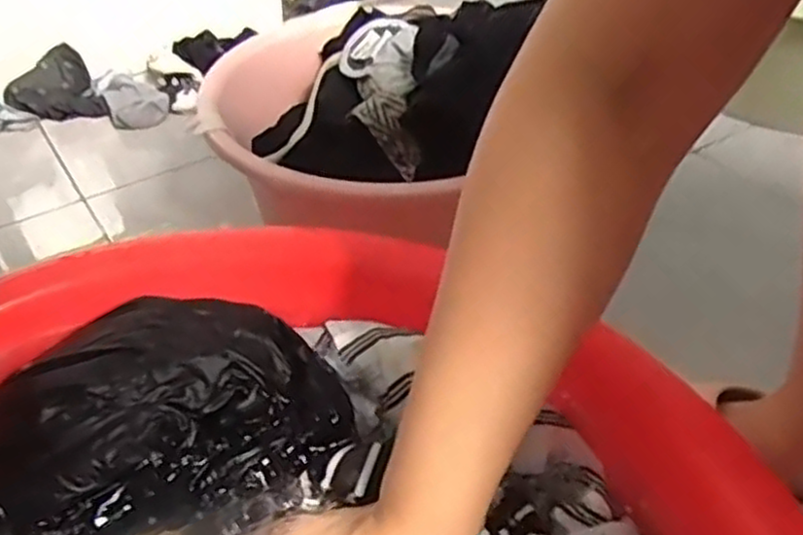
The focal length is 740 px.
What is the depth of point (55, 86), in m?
0.923
